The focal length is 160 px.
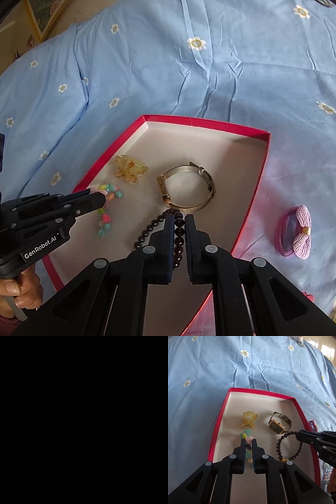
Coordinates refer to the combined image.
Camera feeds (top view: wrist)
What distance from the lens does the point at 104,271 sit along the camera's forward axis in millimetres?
58

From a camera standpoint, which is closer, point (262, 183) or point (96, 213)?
point (262, 183)

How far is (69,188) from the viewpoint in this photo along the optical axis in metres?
0.305

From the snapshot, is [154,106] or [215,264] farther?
[154,106]

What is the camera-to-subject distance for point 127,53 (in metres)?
0.416

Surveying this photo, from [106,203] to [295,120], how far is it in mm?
294

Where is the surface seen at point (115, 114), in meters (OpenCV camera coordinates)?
(-0.158, -0.161, 0.438)

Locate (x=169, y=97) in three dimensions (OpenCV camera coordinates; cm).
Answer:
(0.2, -17.8, 37.6)

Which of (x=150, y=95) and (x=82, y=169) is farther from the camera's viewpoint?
(x=150, y=95)

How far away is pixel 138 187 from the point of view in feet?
0.669

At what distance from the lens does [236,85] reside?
0.959 ft

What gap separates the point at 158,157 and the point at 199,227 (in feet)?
0.389

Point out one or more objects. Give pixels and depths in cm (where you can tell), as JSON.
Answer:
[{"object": "gold watch", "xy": [187, 188], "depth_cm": 17.8}, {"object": "purple bow hair tie", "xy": [297, 232]}, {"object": "blue sheet", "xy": [225, 64], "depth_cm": 30.0}, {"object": "dark bead bracelet", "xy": [147, 228]}]

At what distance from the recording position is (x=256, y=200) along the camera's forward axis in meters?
0.143

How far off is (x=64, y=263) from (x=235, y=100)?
1.245 feet

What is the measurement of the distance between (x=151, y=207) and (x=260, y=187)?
0.125m

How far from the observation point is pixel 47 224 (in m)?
0.093

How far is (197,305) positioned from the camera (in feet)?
0.306
